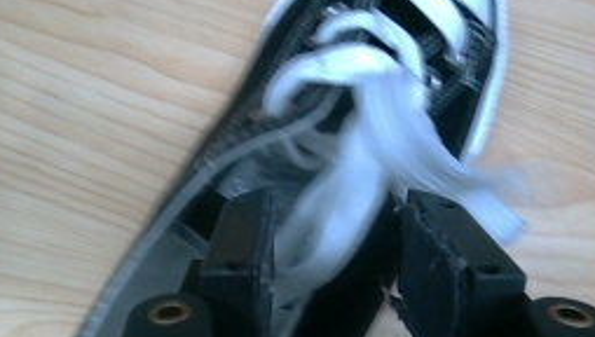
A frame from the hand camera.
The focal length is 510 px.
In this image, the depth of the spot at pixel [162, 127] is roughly 0.20 metres.
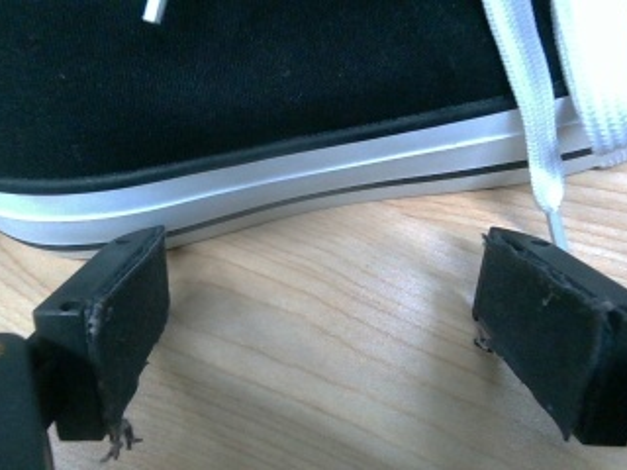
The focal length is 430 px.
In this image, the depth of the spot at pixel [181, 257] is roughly 0.11 metres.
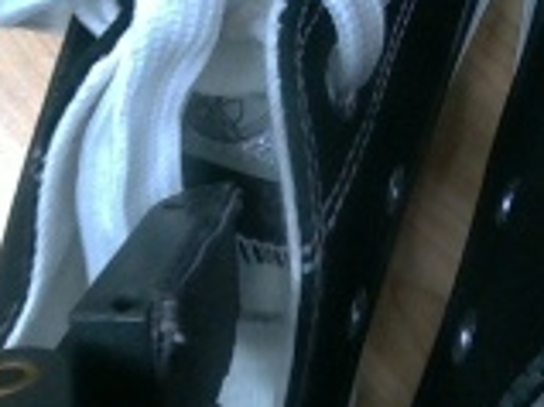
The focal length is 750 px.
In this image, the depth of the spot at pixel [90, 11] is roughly 0.10 metres.
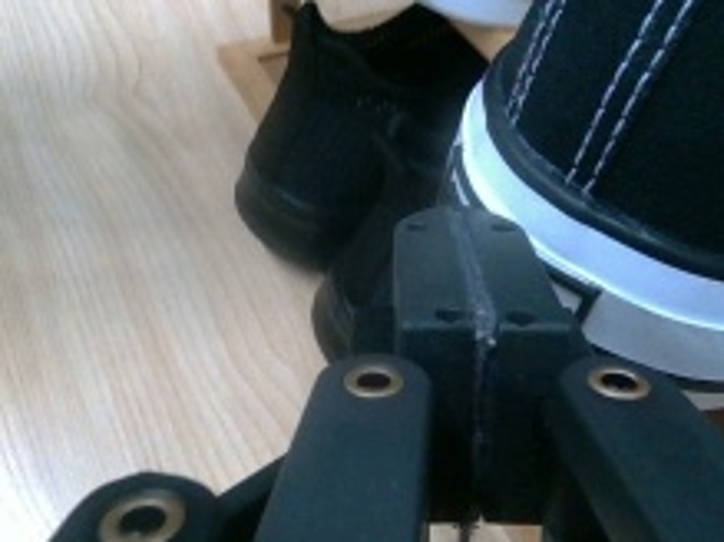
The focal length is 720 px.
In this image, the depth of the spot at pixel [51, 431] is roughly 0.31 metres.
